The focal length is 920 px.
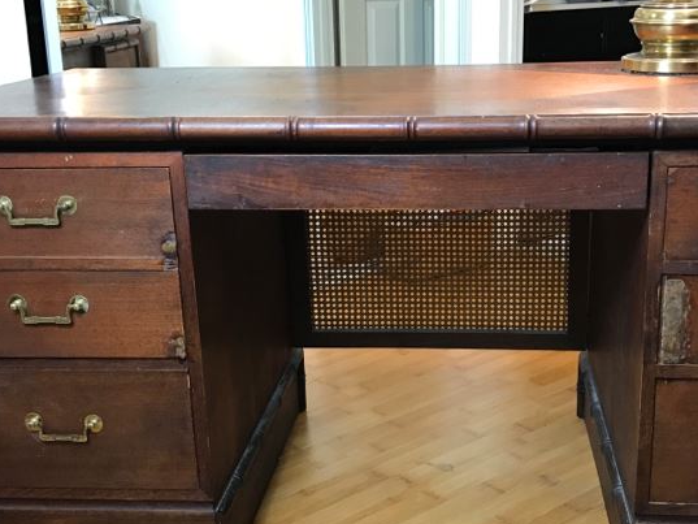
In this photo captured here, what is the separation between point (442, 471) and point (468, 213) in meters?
0.51

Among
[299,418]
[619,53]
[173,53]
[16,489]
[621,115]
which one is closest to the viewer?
[621,115]

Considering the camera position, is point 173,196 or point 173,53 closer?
point 173,196

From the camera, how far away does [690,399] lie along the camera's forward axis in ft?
3.93

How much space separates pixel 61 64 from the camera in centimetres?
224

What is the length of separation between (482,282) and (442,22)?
4.36 ft

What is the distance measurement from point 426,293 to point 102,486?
778mm

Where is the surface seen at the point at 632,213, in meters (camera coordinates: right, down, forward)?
(0.40, -0.07, 1.26)

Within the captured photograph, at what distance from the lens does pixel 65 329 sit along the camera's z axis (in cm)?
129

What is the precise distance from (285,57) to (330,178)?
2.28m

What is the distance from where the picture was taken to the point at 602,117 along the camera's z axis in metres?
1.10

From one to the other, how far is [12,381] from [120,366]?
0.16m

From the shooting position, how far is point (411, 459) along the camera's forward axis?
5.78ft

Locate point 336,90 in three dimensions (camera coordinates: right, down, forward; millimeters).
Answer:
(-19, -268, 1451)

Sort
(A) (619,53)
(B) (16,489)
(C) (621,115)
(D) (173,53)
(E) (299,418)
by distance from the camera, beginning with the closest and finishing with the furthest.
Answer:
(C) (621,115)
(B) (16,489)
(E) (299,418)
(D) (173,53)
(A) (619,53)

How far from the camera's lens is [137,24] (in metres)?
2.72

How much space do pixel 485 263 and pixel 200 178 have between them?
0.80 meters

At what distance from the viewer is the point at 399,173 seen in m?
1.17

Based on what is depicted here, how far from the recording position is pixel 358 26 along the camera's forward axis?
139 inches

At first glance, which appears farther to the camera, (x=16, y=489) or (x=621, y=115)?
(x=16, y=489)

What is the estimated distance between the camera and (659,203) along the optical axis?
3.71ft

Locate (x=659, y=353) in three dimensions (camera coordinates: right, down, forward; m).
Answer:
(0.41, 0.12, 1.19)

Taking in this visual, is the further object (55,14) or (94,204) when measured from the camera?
(55,14)
